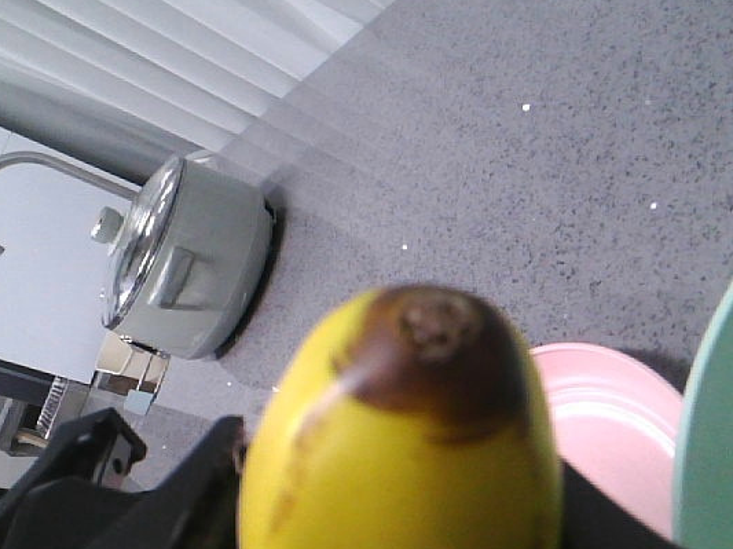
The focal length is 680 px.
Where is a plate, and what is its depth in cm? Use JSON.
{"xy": [614, 409], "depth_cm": 31.1}
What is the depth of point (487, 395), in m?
0.068
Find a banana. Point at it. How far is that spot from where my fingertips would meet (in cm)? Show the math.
Where the fingertips would meet: pixel (372, 463), depth ≈ 11.7 cm
Banana: pixel (400, 489), depth ≈ 6.5 cm
Ahead = object depth - fingertip depth = 6.5 - 11.7 = -5.2 cm
Right of the fingertips ≈ 0.1 cm
Down from the fingertips ≈ -1.2 cm
Straight-line distance = √(ahead² + right² + down²) = √((-5.2)² + 0.1² + (-1.2)²) = 5.3 cm
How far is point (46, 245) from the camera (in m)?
1.669
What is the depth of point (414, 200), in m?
0.582
